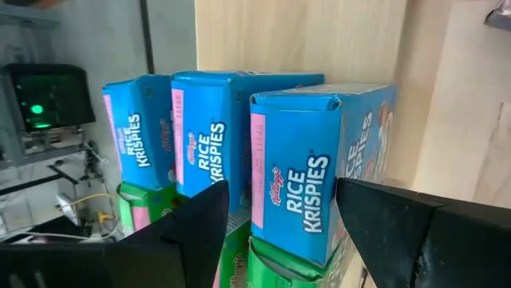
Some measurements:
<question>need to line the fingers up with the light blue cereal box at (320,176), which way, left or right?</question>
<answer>right</answer>
